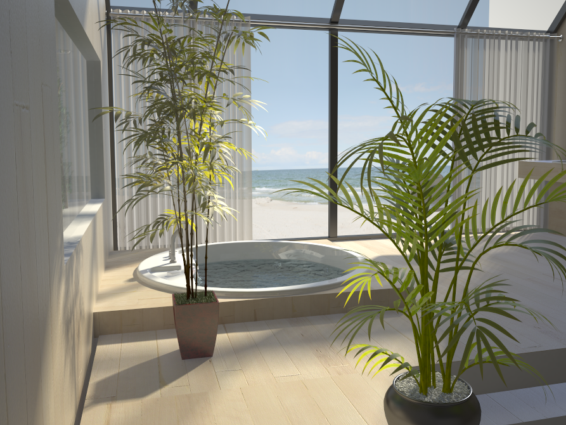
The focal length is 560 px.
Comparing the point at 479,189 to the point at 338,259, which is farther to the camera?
the point at 479,189

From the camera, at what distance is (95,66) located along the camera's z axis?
3926 mm

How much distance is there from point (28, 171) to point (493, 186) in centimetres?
527

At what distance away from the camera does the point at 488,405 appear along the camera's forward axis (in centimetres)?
252

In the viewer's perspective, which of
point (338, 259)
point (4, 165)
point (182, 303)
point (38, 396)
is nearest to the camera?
point (4, 165)

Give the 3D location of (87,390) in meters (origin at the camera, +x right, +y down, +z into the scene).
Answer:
(-0.79, 0.72, 2.33)

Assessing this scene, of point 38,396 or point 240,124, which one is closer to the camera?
point 38,396

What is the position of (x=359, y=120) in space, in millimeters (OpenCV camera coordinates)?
(2179, -2619, 15777)

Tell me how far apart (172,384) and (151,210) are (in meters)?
2.83

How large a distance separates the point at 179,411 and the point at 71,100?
57.9 inches

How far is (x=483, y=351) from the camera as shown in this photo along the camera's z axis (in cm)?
162

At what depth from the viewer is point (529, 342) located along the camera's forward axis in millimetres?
2792

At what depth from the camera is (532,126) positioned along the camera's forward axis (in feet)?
6.01

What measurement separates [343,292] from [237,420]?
1340mm

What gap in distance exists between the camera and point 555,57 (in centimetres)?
576

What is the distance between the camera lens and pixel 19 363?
122 centimetres

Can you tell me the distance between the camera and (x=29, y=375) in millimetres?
1322

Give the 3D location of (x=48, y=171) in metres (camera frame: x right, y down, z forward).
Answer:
(-0.68, -0.12, 1.64)

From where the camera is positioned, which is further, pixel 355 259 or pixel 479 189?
pixel 479 189

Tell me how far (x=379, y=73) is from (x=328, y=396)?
14.4m

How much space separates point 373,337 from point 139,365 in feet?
3.78

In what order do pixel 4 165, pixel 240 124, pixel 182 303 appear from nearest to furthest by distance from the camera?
pixel 4 165, pixel 182 303, pixel 240 124

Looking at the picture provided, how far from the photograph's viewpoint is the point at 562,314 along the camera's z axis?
3.22m
